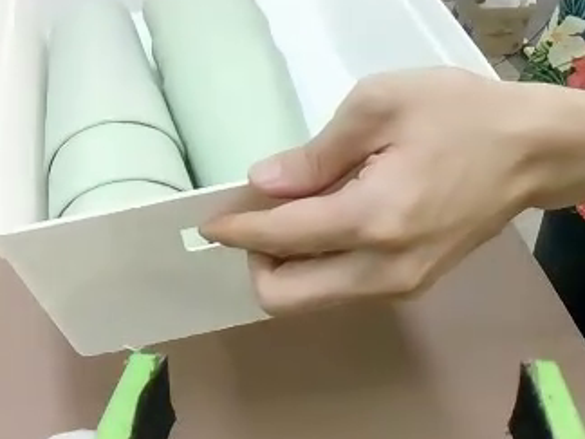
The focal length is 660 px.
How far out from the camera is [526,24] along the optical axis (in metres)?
2.12

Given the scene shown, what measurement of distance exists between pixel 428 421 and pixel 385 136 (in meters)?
0.29

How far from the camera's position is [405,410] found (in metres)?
0.46

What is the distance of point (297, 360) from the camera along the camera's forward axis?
0.50 metres

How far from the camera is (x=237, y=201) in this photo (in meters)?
0.28

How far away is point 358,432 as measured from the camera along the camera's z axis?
456 mm

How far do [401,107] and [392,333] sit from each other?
0.30 metres

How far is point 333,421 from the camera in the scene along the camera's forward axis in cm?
46.2

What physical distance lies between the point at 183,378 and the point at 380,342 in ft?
0.51

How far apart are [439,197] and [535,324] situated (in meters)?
0.31

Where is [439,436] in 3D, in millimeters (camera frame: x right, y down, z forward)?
(105, 156, 448)

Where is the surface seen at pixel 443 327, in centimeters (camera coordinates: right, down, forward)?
(11.9, 8.6, 50.7)

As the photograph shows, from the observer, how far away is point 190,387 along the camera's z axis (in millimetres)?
488

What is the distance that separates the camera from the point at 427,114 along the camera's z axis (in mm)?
237

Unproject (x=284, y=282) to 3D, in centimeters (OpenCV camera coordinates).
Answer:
(-0.3, 2.5, 26.2)

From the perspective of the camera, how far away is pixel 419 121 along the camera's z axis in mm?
237

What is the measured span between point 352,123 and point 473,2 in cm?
204.5
